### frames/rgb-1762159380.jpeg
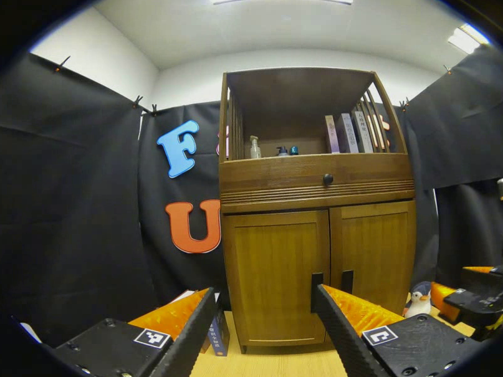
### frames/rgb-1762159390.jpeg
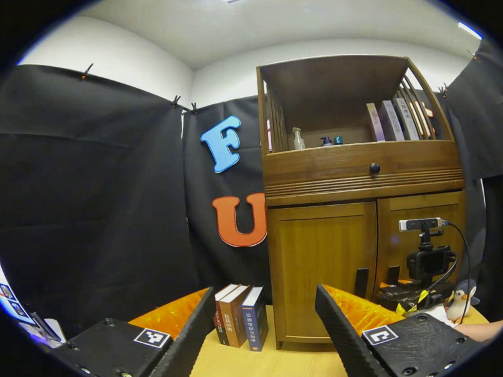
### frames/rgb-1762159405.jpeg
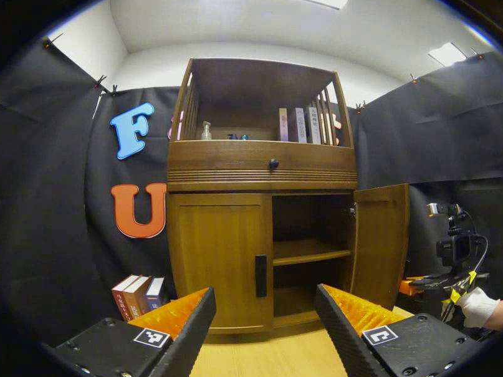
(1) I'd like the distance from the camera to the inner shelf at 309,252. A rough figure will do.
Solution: 565 millimeters
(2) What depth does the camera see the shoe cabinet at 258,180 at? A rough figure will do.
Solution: 498 millimeters
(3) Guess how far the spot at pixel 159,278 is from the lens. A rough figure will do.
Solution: 557 millimeters
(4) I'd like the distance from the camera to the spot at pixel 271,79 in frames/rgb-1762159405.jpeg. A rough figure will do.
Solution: 671 millimeters
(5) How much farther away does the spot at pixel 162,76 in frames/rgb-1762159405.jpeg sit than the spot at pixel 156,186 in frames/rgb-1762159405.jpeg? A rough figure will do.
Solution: 363 millimeters
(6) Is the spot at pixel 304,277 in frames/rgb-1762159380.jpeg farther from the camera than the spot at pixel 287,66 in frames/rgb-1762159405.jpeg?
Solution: No
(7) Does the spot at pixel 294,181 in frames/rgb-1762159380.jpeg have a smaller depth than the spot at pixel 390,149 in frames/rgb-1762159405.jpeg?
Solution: Yes
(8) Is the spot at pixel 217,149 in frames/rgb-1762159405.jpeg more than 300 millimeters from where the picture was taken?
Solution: Yes
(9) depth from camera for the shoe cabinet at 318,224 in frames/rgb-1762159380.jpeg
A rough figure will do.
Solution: 449 millimeters
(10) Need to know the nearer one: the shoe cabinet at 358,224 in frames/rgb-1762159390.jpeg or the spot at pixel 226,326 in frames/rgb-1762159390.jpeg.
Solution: The shoe cabinet at 358,224 in frames/rgb-1762159390.jpeg
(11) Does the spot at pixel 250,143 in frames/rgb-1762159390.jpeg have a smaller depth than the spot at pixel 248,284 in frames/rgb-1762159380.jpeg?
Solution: No
